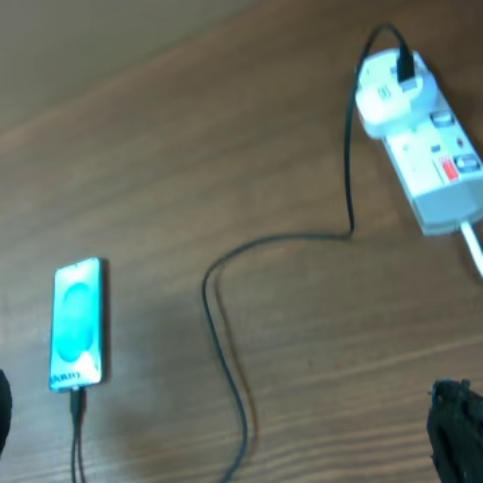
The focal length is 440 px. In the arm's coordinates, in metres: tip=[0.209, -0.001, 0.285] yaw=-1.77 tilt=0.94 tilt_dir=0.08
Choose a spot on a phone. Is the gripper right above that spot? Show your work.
Phone: pixel (81, 295)
Spot straight below the gripper: (354, 438)
Error right in the image ≈ -0.287 m
Error up in the image ≈ 0.151 m
Image right, in the arm's axes = (cos(yaw), sin(yaw)) = (cos(-1.77), sin(-1.77)) = (-0.198, -0.980)
Image up, in the arm's axes = (-sin(yaw), cos(yaw)) = (0.980, -0.198)
Move = error right × image right + error up × image up = -0.287 × (-0.198, -0.980) + 0.151 × (0.980, -0.198) = (0.205, 0.251) m
New position = tip + move = (0.209, -0.001) + (0.205, 0.251) = (0.414, 0.250) m
Length of the move = √(0.205² + 0.251²) = 0.324 m
Lined up (within 0.02 m)? 0.324 ≥ 0.02, so no
